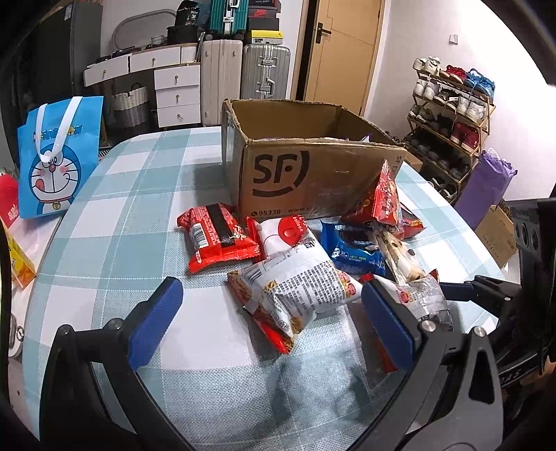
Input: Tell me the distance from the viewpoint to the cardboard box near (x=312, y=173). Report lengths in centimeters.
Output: 29.1cm
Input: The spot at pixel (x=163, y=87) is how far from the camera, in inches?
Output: 69.9in
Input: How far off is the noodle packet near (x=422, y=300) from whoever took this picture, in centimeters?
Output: 17.7cm
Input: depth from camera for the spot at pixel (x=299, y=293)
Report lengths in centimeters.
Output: 18.6cm
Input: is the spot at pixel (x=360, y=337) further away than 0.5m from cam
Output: no
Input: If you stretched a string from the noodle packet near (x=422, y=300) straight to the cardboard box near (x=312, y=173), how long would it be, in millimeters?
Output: 217mm
